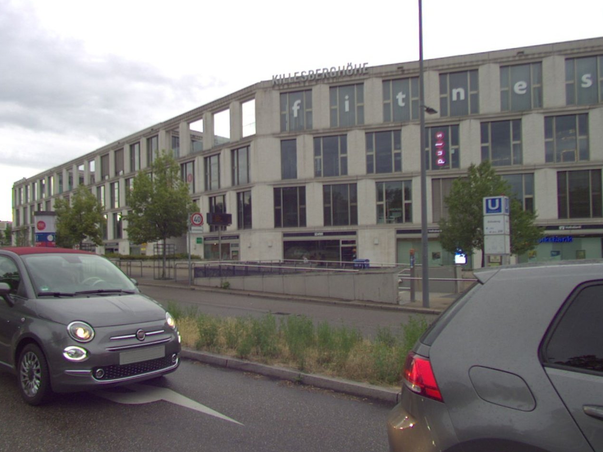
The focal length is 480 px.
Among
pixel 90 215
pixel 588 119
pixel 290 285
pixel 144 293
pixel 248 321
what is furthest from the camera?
pixel 588 119

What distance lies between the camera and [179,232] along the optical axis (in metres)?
25.3

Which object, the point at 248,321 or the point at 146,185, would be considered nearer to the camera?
the point at 248,321

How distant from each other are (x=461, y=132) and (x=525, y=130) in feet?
14.0

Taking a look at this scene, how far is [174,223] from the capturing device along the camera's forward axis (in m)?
24.7

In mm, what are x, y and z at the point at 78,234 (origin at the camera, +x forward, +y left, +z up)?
(27492, 13527, -482)

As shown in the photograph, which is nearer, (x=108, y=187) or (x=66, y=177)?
(x=108, y=187)

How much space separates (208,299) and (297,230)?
23.3 metres

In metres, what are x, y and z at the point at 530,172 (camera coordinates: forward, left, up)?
(37.11, -16.48, 3.74)

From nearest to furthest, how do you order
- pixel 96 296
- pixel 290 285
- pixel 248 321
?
pixel 96 296 < pixel 248 321 < pixel 290 285

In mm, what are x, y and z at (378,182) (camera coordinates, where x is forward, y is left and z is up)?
(39017, -6023, 3370)

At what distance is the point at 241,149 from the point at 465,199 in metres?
21.9

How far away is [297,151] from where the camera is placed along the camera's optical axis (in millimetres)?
40343

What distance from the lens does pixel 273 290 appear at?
18.2 m

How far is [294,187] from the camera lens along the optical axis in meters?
40.3

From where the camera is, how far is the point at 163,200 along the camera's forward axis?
2370 centimetres

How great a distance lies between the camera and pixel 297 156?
40.3m

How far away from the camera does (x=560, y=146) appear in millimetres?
45960

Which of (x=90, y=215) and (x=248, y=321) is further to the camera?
(x=90, y=215)

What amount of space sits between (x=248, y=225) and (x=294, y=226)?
4427mm

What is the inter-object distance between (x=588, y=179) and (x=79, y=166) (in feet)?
202

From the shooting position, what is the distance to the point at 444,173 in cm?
3795

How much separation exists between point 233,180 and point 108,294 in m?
39.6
